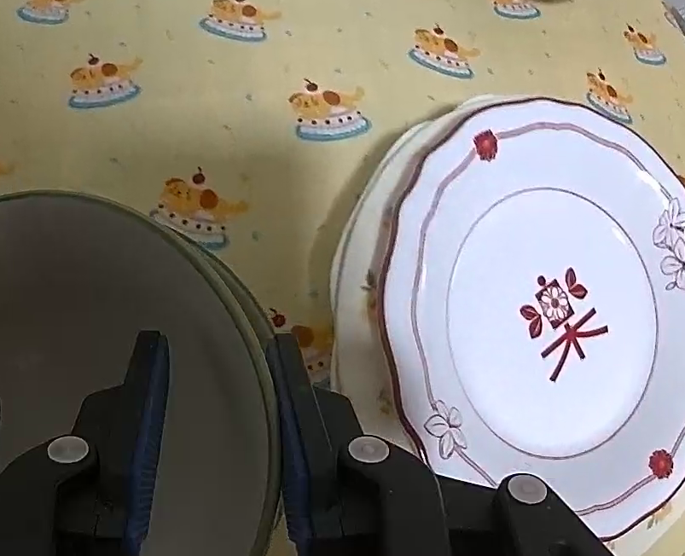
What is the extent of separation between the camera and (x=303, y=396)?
10.1 centimetres

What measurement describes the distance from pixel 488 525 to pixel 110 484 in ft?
0.20

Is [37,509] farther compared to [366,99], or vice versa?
[366,99]

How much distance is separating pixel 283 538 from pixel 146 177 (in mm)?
171

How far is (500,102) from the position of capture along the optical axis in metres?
0.21

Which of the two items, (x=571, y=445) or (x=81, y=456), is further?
(x=571, y=445)

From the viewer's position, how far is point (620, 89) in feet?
0.98

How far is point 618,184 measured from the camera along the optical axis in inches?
8.72

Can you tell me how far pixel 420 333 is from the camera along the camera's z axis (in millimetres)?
179

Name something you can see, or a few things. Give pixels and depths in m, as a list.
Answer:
- stacked plates (559, 306): 0.217 m
- yellow tablecloth (132, 41): 0.246 m

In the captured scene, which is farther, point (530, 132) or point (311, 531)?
point (530, 132)

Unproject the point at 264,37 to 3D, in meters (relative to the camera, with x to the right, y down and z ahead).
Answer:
(-0.038, -0.128, 0.259)

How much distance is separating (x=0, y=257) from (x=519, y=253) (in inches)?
7.74

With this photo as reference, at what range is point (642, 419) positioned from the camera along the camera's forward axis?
20.6 centimetres

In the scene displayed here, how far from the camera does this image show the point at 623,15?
32.5cm

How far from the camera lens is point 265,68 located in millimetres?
254

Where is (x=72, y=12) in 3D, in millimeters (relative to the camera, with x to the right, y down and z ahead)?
(-149, -153, 245)

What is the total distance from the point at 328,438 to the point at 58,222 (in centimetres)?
9.5
